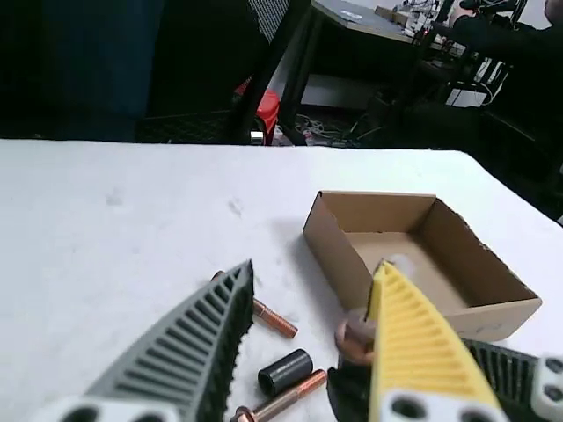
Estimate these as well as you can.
additional distance point <310, 386> beyond point <355, 381> (cm): 12.4
farther-by point <456, 17> vs point <184, 90> (cm): 121.6
far object point <233, 300> vs point <43, 339>: point <43, 339>
estimated depth of point <367, 189> (cm): 49.9
Euclidean distance point <310, 386> to point <367, 189> (cm): 29.9
point <456, 17> to point <355, 381> dist (cm): 210.5
